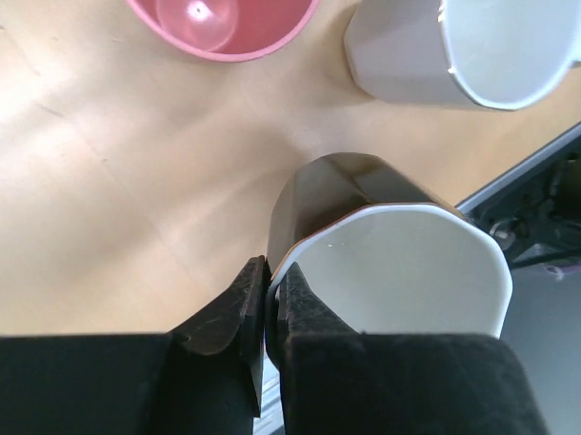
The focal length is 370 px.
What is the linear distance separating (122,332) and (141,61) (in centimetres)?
17.9

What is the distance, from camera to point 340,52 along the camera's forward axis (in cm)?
25.4

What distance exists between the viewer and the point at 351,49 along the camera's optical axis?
0.773 feet

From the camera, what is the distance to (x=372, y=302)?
6.88 inches

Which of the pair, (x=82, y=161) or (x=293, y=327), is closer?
(x=293, y=327)

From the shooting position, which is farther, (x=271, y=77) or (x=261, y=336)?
(x=271, y=77)

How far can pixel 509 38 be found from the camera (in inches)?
7.42

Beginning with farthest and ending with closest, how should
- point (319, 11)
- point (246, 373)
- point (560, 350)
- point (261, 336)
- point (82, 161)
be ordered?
point (560, 350)
point (319, 11)
point (82, 161)
point (261, 336)
point (246, 373)

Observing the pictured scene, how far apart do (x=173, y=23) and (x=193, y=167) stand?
84 millimetres

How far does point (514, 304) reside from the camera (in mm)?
384

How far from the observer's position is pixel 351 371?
3.2cm

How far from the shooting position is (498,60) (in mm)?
191

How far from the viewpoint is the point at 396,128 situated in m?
0.28

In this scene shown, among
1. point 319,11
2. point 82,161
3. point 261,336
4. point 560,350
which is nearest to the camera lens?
point 261,336

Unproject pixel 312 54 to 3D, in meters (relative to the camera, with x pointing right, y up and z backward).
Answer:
(0.015, 0.108, -0.248)

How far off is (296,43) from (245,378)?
8.72 inches

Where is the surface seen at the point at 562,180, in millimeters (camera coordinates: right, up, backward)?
(242, 33, -330)

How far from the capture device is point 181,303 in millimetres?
266

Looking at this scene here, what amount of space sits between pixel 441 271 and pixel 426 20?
0.10 m

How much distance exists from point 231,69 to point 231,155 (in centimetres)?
5.3

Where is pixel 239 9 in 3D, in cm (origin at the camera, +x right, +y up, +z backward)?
(-3.0, 12.4, -22.4)

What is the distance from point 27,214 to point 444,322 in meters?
0.23

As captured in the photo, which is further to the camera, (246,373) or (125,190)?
(125,190)
